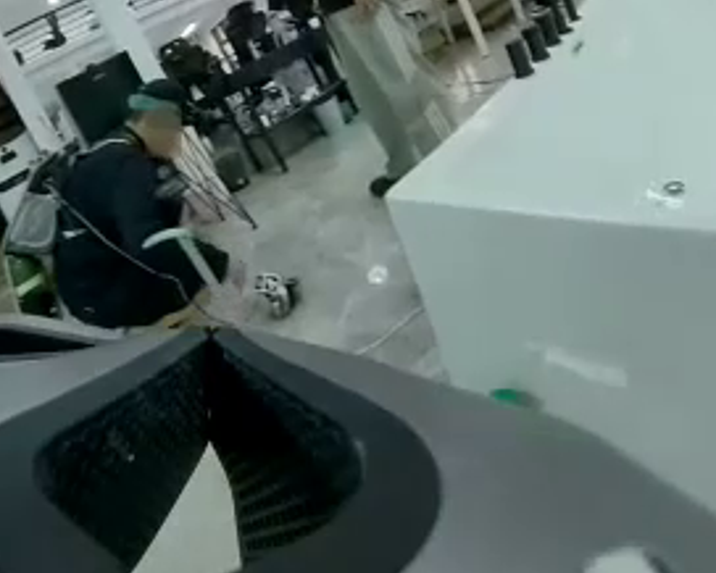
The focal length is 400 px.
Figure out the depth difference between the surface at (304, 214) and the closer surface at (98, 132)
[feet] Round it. 2
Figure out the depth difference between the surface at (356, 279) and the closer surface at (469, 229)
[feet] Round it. 3
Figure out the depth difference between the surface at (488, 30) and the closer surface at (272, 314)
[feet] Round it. 7
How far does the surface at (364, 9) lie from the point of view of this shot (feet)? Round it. 3
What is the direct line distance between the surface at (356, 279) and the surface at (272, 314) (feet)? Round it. 1
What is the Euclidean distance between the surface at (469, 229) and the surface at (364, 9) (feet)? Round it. 3
